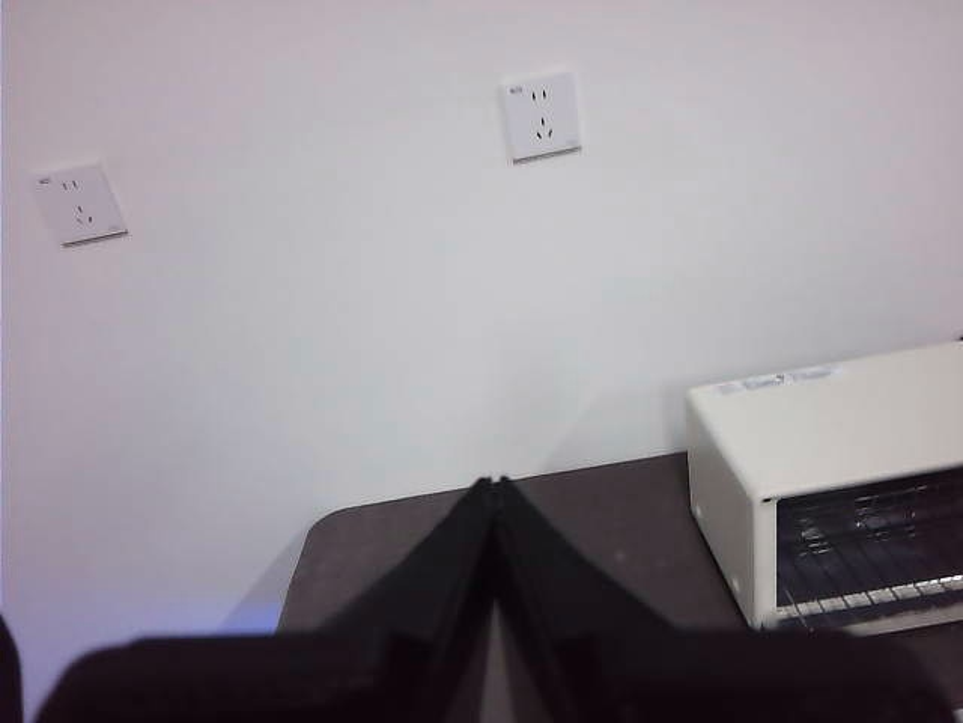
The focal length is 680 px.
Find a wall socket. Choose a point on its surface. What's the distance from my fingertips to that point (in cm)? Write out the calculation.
Where the fingertips would meet: at (498, 526), depth ≈ 12.3 cm
Wall socket: at (75, 196), depth ≈ 83.6 cm
Forward = object depth − fingertip depth = 83.6 − 12.3 = 71.3 cm
Right of the fingertips ≈ -50.8 cm
Down from the fingertips ≈ -23.2 cm
Distance = √(forward² + right² + down²) = √(71.3² + (-50.8)² + (-23.2)²) = 90.6 cm
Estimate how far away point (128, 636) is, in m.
1.114
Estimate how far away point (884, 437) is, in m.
0.648
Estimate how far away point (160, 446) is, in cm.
98.2
